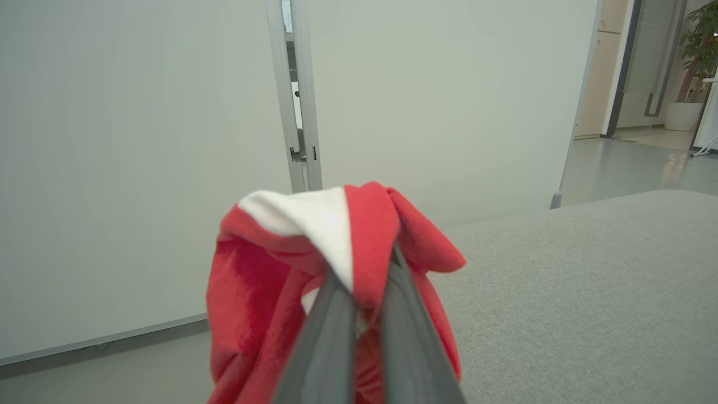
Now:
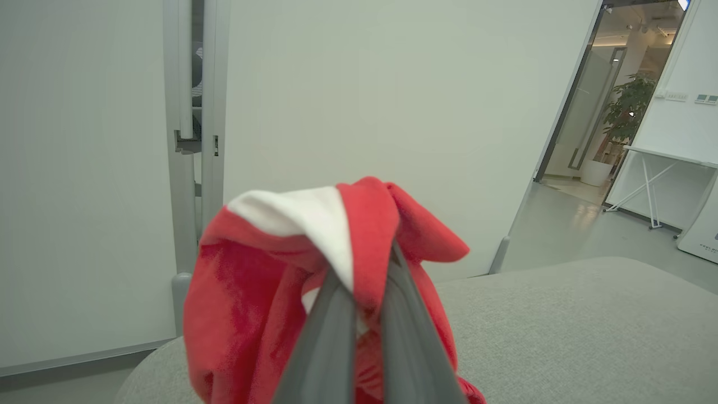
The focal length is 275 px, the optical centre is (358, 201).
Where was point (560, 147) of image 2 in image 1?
[633, 94]
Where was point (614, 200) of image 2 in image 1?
[703, 142]
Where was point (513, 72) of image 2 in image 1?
[531, 44]
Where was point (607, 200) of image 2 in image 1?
[695, 143]
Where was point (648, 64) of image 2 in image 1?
out of view
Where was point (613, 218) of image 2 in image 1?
[705, 162]
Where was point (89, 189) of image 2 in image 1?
[244, 192]
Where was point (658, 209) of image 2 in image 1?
out of view
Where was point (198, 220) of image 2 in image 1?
hidden
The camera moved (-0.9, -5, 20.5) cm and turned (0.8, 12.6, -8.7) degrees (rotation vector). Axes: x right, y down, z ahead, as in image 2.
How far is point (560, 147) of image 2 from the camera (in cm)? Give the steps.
In image 1: (633, 94)
Lens distortion: too large to triangulate
Estimated depth: about 347.0 cm
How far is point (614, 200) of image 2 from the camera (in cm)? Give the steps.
In image 1: (703, 142)
Lens distortion: too large to triangulate
Estimated depth: about 285.1 cm
